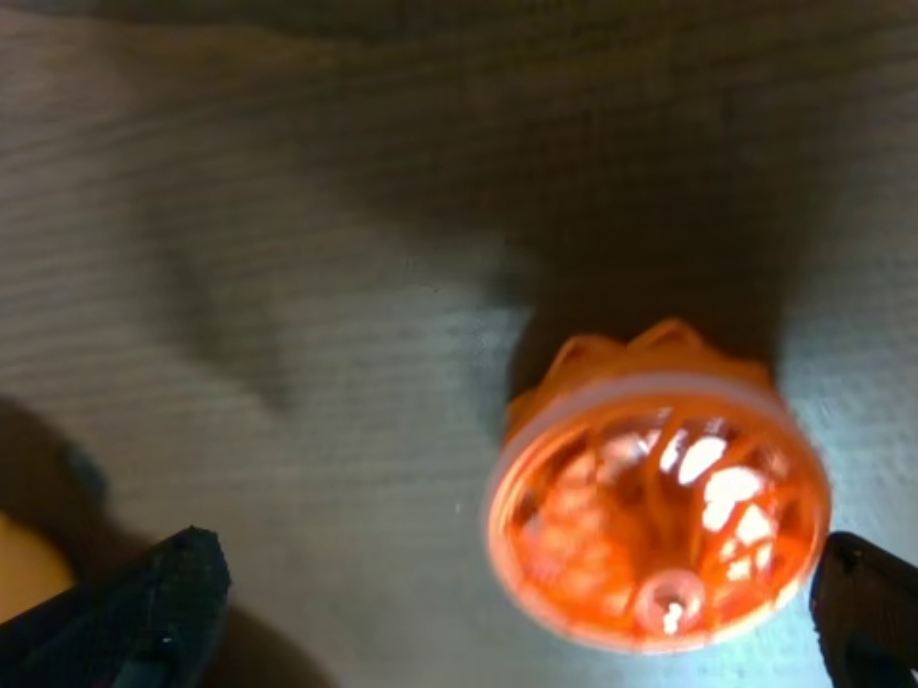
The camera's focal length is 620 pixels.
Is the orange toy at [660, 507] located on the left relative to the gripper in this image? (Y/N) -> N
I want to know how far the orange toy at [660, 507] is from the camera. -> about 87 mm
